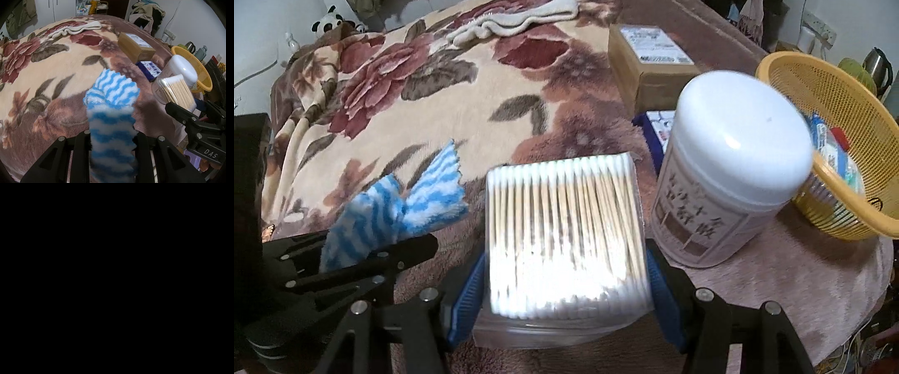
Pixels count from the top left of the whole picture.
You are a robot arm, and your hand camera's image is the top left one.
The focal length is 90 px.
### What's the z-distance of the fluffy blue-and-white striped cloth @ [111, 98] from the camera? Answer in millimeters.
Roughly 109 mm.

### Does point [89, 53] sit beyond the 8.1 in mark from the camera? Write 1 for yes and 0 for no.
1

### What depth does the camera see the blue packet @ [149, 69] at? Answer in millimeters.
Roughly 299 mm.

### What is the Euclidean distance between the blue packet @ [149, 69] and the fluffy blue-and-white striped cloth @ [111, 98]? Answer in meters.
Roughly 0.257 m.

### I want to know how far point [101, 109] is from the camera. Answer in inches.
Roughly 3.4 in.

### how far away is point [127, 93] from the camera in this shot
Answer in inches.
Roughly 4.4 in.

